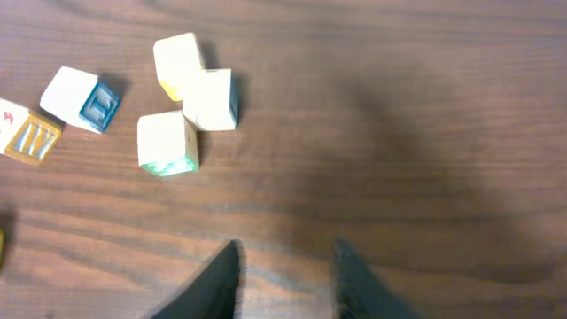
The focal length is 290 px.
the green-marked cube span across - 37 millimetres.
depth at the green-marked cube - 175 millimetres.
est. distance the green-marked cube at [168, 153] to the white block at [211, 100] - 43 millimetres.
